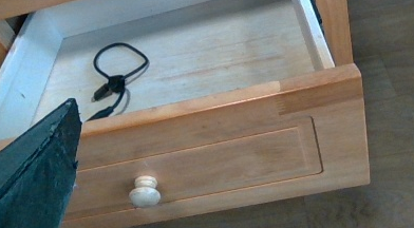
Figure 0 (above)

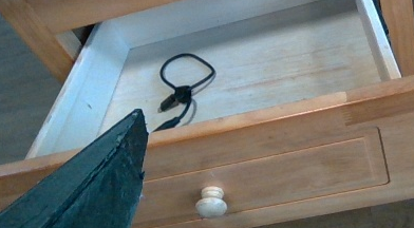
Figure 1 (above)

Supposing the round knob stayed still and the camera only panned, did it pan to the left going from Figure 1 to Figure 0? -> No
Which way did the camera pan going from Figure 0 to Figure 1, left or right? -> Left
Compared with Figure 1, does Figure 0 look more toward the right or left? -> Right
